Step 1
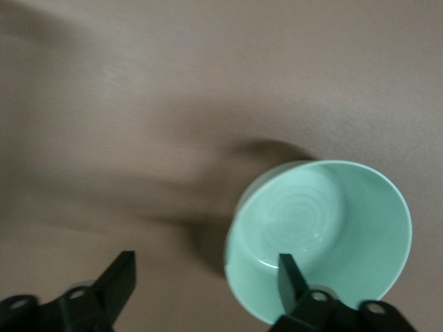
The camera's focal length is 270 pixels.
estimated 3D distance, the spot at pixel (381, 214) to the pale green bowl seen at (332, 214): 3.5 cm
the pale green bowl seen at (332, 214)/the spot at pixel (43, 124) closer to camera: the spot at pixel (43, 124)
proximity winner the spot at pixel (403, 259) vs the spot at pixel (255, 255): the spot at pixel (403, 259)
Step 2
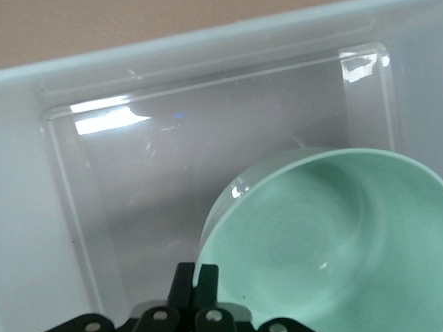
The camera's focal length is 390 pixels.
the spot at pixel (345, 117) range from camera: 24.8 cm
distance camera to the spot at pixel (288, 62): 23.8 cm
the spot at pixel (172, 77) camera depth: 22.8 cm
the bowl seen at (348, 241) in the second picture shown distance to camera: 21.9 cm
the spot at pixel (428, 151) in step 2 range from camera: 25.4 cm
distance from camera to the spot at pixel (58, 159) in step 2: 23.6 cm
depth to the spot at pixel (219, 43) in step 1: 17.2 cm
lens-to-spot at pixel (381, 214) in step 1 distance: 18.6 cm
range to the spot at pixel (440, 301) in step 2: 17.6 cm
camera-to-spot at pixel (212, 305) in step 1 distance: 22.4 cm
